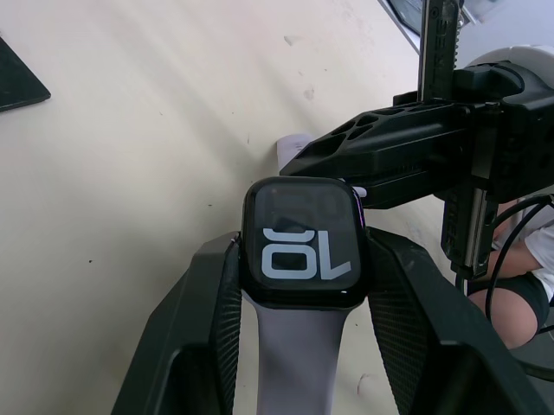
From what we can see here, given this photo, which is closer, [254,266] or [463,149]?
[254,266]

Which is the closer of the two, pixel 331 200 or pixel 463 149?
pixel 331 200

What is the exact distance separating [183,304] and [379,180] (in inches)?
3.18

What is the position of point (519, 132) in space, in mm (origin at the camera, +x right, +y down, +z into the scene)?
(84, -25, 115)

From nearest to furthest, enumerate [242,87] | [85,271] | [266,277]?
[266,277], [85,271], [242,87]

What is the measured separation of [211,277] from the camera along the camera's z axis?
0.239 ft

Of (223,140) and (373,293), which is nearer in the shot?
(373,293)

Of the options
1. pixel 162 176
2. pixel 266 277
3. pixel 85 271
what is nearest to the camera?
pixel 266 277

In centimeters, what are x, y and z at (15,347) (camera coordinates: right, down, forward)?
(-7.3, 3.9, 9.5)

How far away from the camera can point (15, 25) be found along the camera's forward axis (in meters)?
0.137

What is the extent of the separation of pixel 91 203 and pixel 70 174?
1.4 centimetres

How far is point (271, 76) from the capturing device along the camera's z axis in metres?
0.236

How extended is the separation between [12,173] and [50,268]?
36mm

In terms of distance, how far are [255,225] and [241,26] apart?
19.9 centimetres

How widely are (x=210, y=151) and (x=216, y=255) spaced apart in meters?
0.101

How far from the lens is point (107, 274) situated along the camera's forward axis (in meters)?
0.117

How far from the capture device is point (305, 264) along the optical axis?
0.285 feet

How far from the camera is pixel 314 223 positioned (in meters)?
0.094

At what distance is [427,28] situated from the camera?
12.7 cm

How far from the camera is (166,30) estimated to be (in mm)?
189

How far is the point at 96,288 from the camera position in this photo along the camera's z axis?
0.113 meters

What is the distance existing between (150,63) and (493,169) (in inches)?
6.41

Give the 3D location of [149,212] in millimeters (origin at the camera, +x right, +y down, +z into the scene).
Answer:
(-50, 2, 137)
